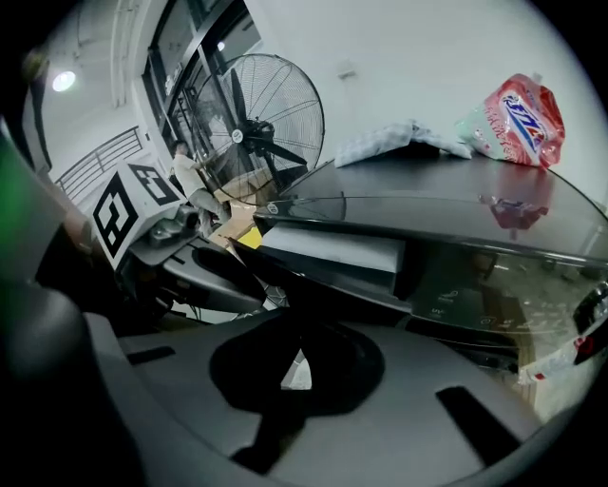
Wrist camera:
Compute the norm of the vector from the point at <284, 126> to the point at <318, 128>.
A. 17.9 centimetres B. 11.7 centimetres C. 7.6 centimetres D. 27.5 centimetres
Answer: A
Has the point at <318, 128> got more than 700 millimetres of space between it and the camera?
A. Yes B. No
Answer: B
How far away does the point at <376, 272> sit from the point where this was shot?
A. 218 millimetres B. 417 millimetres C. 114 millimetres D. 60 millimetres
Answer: C
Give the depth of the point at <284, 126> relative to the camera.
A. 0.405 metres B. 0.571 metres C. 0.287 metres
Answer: B
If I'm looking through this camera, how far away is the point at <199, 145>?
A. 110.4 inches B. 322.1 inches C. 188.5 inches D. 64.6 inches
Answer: D
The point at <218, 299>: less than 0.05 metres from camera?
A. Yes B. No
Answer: B
